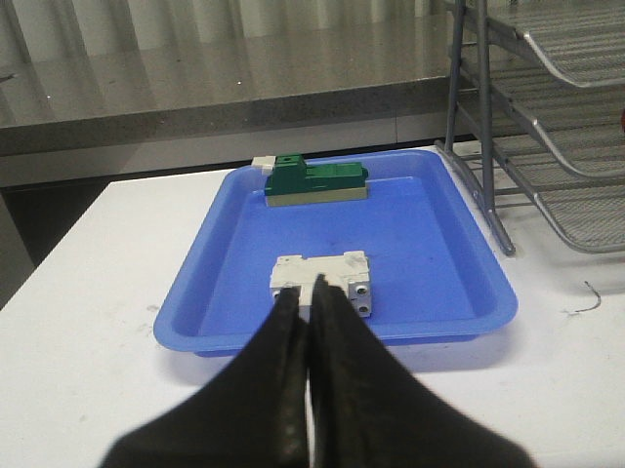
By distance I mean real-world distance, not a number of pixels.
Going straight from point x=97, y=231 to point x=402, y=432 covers 0.567 metres.
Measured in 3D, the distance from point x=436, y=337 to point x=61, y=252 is 0.421 metres.
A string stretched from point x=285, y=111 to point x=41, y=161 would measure 0.358 metres.
